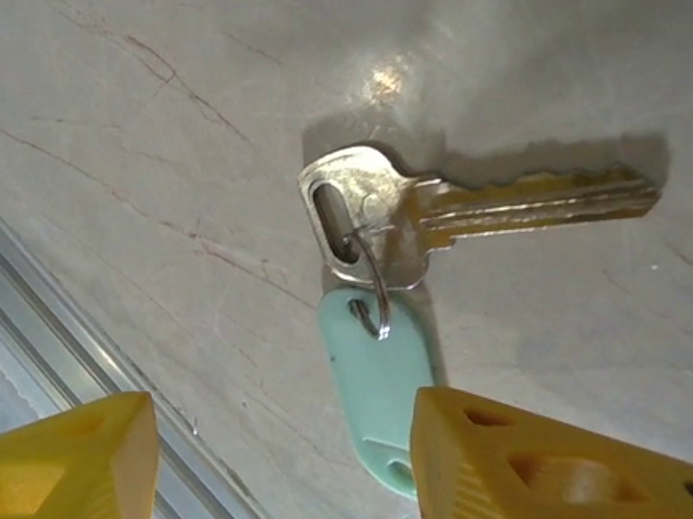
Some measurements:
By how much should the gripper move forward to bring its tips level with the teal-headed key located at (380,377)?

About 21 millimetres.

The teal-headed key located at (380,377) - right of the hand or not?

yes

